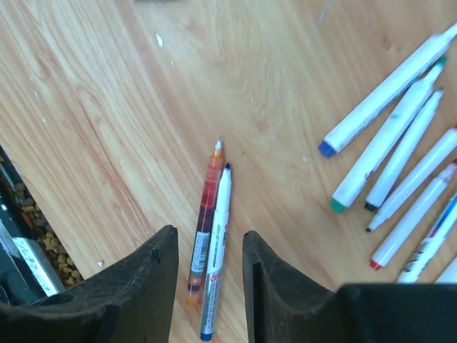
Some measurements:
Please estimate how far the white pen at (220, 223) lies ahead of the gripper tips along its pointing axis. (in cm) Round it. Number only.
6

